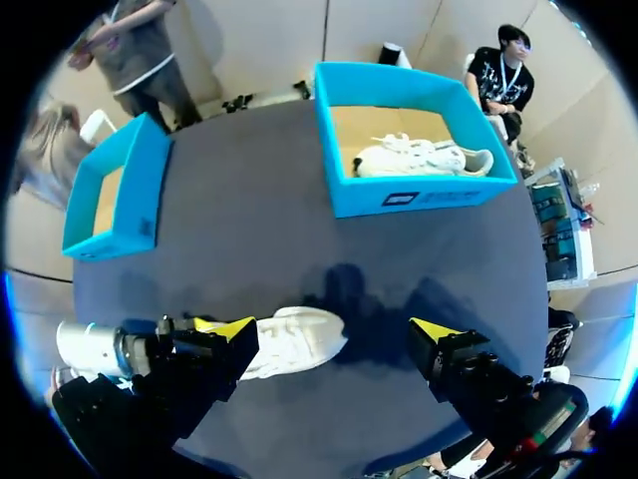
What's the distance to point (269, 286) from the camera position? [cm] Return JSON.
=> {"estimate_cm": 35.6}
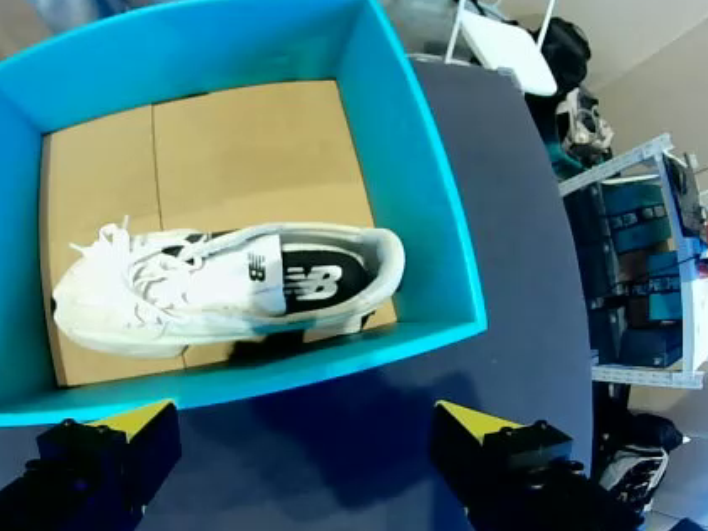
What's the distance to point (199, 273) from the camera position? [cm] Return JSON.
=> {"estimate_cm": 22.1}
